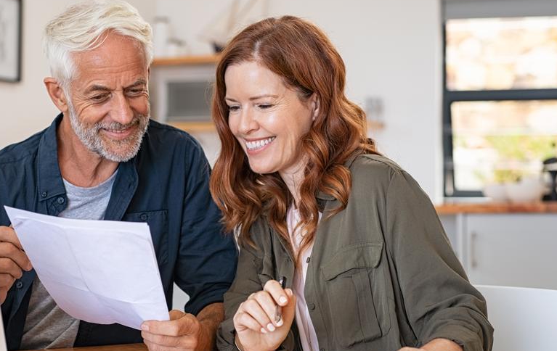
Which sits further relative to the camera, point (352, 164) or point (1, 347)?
point (352, 164)

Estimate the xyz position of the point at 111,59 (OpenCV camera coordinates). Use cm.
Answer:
(-34, -24, 179)

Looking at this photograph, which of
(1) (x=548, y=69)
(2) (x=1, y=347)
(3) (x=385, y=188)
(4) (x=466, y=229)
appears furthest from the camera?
(1) (x=548, y=69)

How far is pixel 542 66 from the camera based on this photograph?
531cm

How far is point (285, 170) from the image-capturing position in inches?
68.7

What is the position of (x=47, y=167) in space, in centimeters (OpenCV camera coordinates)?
(-49, -2, 185)

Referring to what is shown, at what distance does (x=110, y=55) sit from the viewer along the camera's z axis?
70.5 inches

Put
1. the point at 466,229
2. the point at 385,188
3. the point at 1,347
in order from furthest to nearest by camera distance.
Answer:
the point at 466,229, the point at 385,188, the point at 1,347

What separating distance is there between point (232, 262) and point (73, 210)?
0.36m

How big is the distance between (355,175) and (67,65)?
646mm

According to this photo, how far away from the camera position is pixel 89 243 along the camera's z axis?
1271mm

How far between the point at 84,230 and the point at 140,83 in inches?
25.4

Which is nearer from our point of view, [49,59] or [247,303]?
[247,303]

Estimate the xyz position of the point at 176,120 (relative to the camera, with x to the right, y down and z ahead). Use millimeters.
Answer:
(-639, -342, 5512)

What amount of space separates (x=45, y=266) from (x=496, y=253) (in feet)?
9.23

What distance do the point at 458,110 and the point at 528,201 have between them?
134 cm

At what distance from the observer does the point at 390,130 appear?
17.6 feet

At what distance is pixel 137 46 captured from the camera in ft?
5.96

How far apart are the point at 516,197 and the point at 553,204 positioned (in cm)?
42

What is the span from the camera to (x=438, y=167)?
534 cm

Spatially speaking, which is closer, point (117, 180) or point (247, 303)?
point (247, 303)

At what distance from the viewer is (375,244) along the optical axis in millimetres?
1604

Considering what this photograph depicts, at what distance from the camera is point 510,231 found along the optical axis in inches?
152
